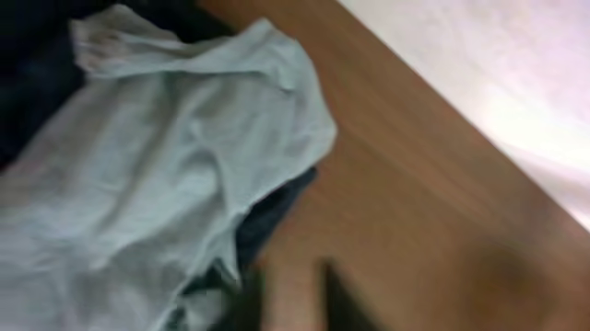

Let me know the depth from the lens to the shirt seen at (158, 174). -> ~0.198 m
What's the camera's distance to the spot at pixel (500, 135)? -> ~0.491 m
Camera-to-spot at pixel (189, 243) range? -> ~0.209 m
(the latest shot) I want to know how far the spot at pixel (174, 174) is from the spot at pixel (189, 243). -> ~0.049 m
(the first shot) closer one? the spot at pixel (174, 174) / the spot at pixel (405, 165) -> the spot at pixel (174, 174)
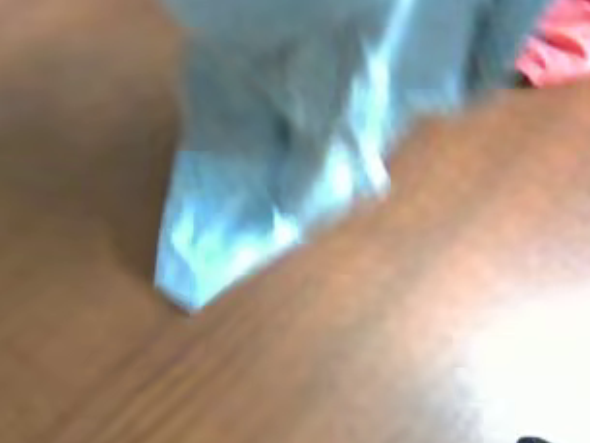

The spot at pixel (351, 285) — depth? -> ~0.431 m
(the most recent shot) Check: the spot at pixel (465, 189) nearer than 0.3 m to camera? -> nope
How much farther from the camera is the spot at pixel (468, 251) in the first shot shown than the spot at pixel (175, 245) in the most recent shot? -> 0.063 m
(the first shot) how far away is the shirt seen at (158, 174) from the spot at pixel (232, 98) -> ~0.076 m
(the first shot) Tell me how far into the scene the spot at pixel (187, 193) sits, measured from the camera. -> ~0.208 m
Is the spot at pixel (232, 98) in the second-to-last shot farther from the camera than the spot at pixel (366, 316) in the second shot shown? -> nope
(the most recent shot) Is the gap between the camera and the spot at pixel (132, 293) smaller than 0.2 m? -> nope
